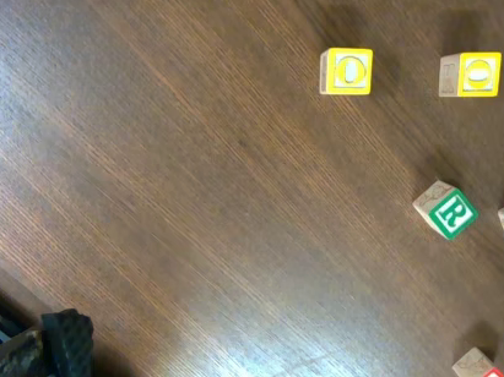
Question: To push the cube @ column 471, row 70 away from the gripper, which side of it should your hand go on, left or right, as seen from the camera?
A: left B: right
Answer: A

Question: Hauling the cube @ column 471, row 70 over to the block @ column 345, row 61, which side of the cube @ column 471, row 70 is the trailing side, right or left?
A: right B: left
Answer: A

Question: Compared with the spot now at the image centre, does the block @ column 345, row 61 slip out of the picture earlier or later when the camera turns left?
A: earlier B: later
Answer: A

